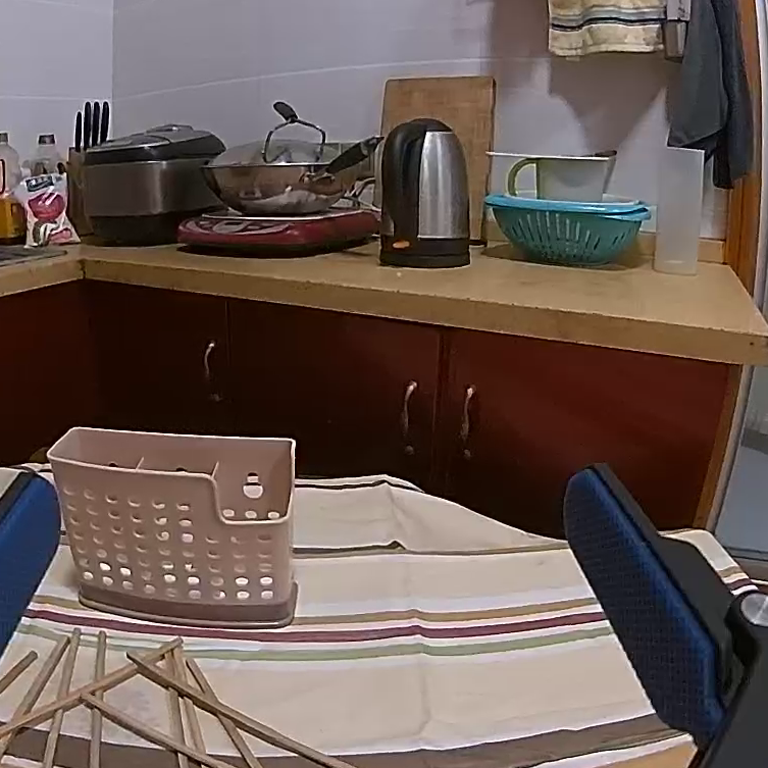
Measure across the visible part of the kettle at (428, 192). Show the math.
Physical span ≈ 13.7 cm
Edges: (381, 192), (467, 192)
Apparent span = 467 - 381 = 86 px
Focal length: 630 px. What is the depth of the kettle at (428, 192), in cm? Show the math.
Depth = focal length * physical span / apparent span = 630 * 13.7 / 86 = 100.4 cm
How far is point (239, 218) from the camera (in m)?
1.15
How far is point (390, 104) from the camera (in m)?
1.34
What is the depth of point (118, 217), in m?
1.25
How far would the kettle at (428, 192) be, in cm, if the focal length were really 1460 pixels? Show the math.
Depth = focal length * physical span / apparent span = 1460 * 13.7 / 86 = 232.6 cm
